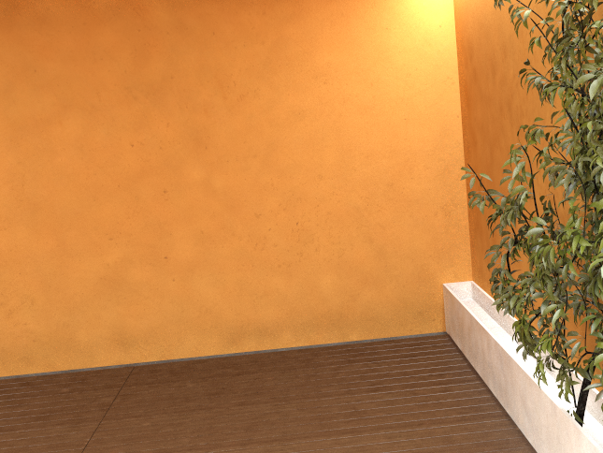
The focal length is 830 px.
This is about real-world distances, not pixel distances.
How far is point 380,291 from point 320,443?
2185 millimetres

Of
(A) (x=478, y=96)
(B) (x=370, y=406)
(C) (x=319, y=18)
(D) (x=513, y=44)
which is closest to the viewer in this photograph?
(D) (x=513, y=44)

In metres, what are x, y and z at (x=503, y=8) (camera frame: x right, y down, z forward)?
(1.25, -1.35, 5.03)

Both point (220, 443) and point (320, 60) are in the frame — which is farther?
point (320, 60)

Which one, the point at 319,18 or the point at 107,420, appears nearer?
the point at 107,420

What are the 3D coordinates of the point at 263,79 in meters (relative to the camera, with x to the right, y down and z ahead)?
(-0.30, -1.16, 6.52)

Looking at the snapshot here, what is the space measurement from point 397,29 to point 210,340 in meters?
2.90

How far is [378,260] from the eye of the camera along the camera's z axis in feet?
22.0

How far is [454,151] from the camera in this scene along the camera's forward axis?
6612 millimetres

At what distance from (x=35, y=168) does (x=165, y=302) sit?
4.77 feet

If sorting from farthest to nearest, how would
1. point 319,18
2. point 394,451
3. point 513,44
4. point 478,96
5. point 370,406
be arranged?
point 319,18 > point 478,96 > point 370,406 > point 513,44 > point 394,451

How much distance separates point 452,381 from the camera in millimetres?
5544

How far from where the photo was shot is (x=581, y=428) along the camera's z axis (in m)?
3.60

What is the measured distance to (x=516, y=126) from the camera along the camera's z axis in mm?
4996

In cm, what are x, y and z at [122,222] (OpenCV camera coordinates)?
(-140, -4, 664)

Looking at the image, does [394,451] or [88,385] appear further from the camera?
[88,385]

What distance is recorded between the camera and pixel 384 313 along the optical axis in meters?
6.77

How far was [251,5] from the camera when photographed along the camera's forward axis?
6437 millimetres

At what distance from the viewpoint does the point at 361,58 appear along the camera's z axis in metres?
6.50

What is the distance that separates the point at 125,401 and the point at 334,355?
1.58m

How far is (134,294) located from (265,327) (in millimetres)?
1076

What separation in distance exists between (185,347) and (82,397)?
3.29 ft

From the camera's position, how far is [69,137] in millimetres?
6550
